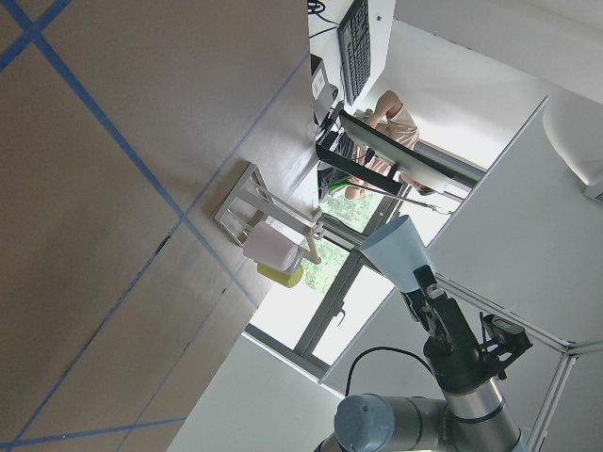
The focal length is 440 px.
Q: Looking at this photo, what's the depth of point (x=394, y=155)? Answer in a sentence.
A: From the viewpoint of this photo, point (x=394, y=155) is 114.0cm away.
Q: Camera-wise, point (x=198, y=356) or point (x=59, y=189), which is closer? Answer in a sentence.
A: Checking point (x=198, y=356) against point (x=59, y=189), the one with less depth is point (x=59, y=189).
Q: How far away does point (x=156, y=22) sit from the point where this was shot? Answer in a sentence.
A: By my estimate, point (x=156, y=22) is 46.1cm from the camera.
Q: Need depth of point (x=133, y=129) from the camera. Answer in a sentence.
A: The camera sees point (x=133, y=129) at a depth of 51.1cm.
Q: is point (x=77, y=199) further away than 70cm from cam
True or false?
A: False.
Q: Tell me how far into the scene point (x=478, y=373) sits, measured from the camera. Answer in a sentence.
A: Point (x=478, y=373) lies at roughly 56.0cm from the camera.
